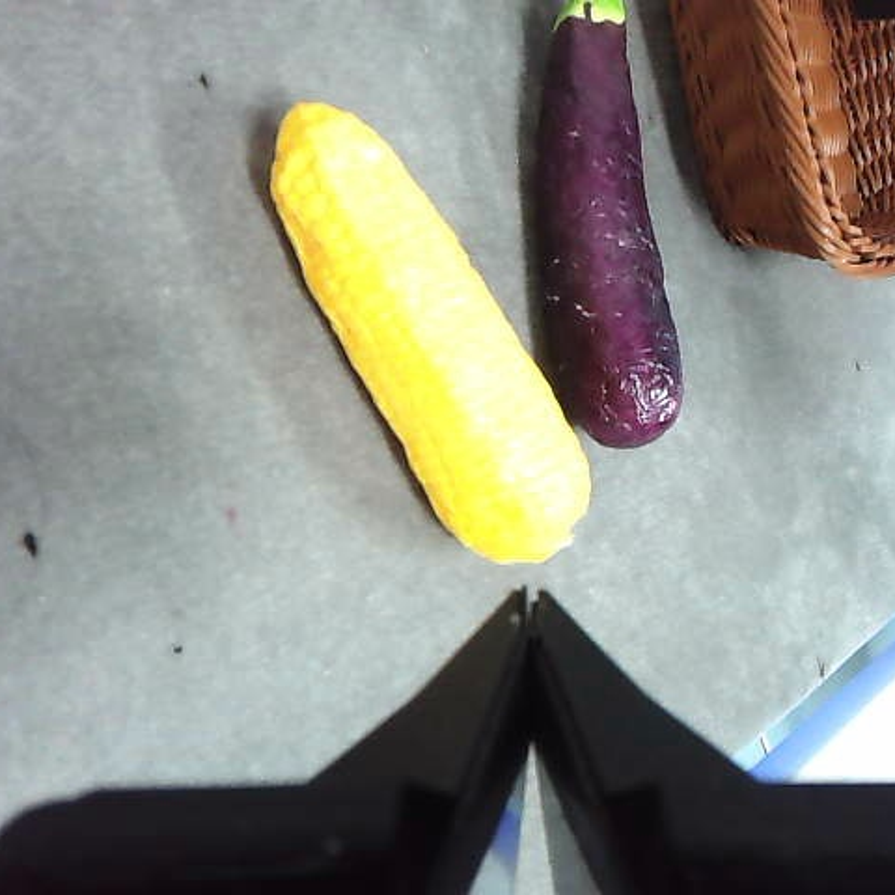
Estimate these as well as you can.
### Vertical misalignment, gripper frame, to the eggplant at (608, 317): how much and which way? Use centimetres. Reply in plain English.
It's 1.7cm up.

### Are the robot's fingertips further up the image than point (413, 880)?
Yes.

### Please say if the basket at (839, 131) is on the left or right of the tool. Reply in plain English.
Right, no doubt.

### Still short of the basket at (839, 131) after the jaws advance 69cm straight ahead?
No

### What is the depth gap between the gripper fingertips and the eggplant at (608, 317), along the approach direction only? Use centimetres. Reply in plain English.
About 14.8cm along the axis.

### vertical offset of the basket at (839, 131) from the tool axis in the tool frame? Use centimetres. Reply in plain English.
That's 7.2cm up, gripper frame.

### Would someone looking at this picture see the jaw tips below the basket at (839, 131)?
Yes.

